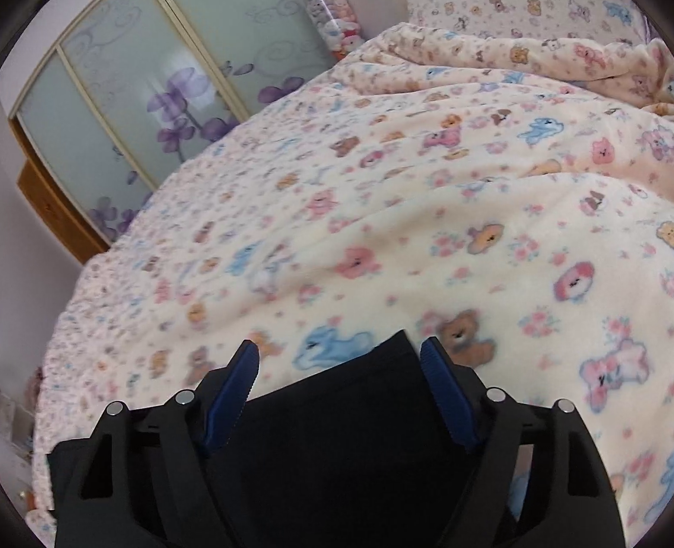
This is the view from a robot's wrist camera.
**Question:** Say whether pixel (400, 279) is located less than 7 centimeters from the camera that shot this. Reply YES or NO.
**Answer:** NO

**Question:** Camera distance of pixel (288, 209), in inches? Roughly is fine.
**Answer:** 11

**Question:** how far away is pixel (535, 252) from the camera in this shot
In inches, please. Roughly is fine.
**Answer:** 5

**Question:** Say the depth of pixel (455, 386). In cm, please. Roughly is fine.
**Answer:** 8

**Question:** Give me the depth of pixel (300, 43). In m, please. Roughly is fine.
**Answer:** 1.26

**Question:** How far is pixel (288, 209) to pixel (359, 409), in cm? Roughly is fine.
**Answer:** 21

